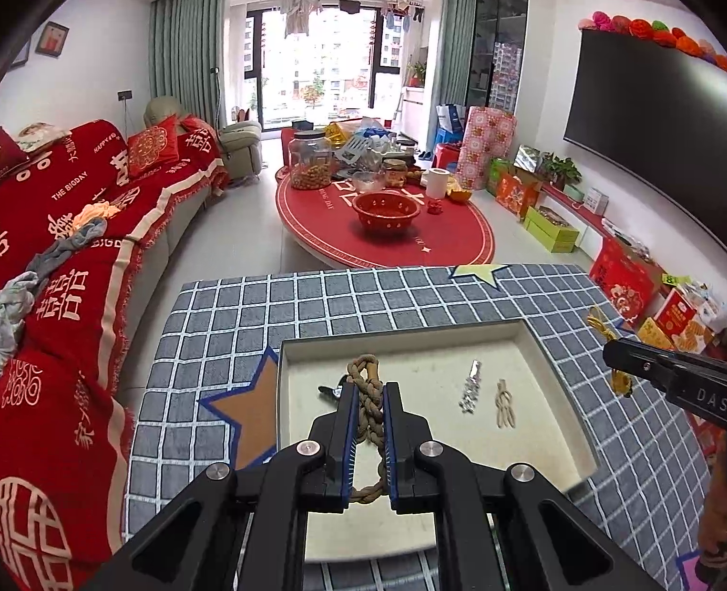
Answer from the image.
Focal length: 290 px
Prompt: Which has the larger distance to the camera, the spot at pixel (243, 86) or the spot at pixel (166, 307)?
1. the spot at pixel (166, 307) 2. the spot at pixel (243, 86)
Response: 2. the spot at pixel (243, 86)

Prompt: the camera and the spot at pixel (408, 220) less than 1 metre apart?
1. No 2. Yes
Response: 2. Yes

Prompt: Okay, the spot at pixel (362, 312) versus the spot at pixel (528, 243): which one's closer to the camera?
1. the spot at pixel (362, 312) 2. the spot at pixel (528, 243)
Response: 1. the spot at pixel (362, 312)

